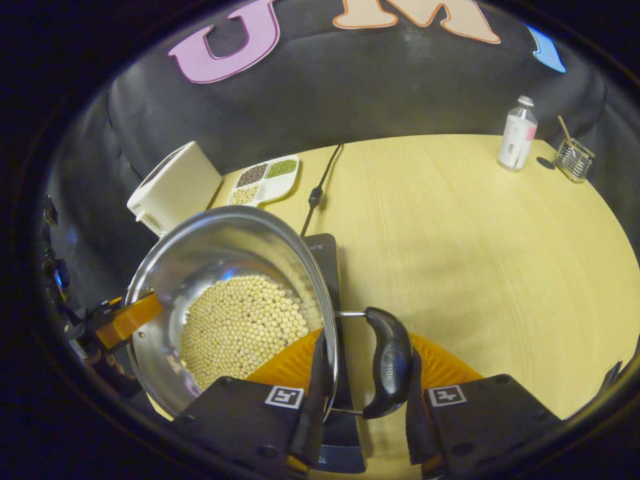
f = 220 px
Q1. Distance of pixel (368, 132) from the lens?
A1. Estimated at 42.7 cm.

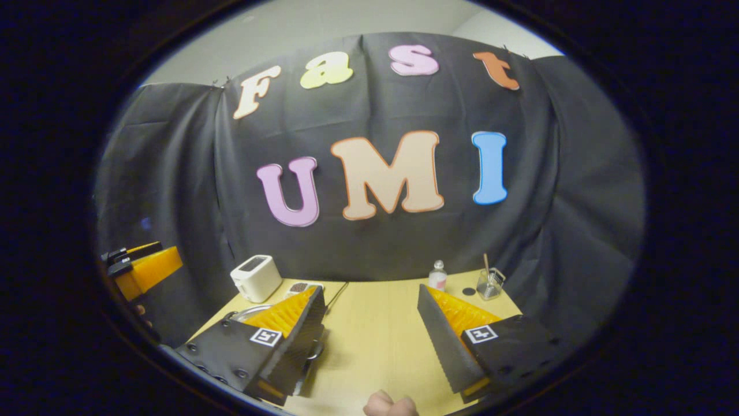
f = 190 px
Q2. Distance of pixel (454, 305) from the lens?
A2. Estimated at 10.4 cm.

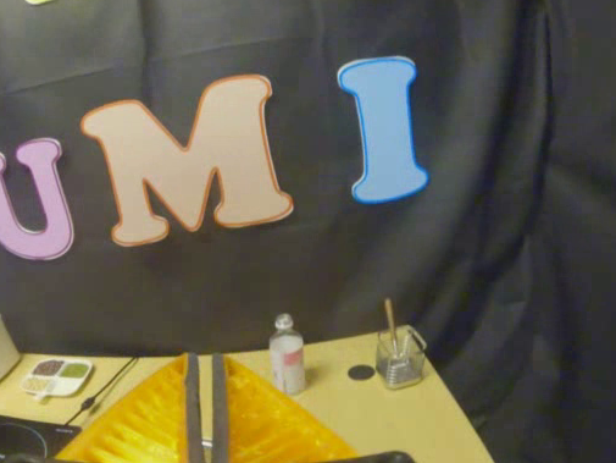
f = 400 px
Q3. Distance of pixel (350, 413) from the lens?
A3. Estimated at 62.5 cm.

